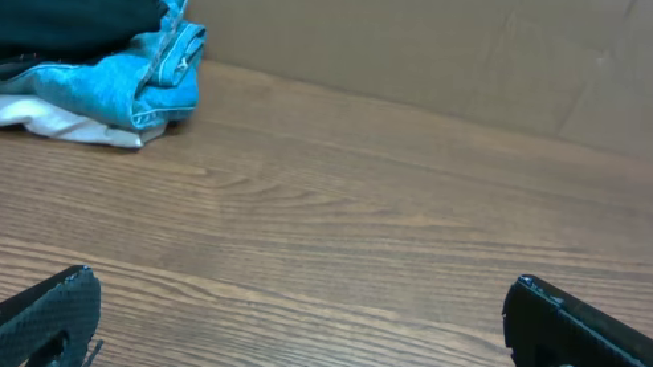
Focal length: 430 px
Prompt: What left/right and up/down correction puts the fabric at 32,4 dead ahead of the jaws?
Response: It needs 22.3 centimeters left and 1.7 centimeters up.

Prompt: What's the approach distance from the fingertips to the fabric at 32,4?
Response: 29.0 centimeters forward.

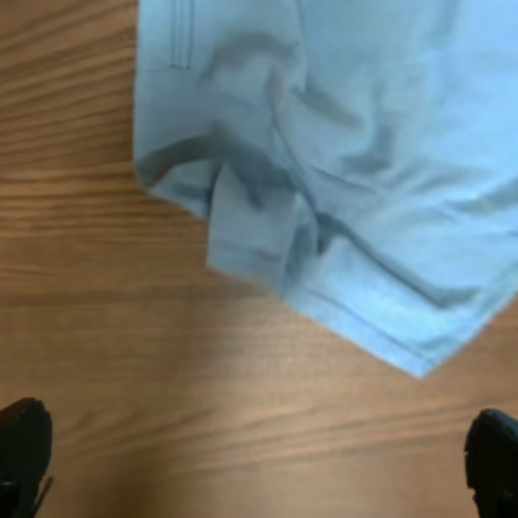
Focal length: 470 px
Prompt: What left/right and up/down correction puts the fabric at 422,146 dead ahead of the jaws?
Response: It needs 7.9 centimeters right and 2.2 centimeters up.

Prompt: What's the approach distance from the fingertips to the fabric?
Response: 15.9 centimeters forward.

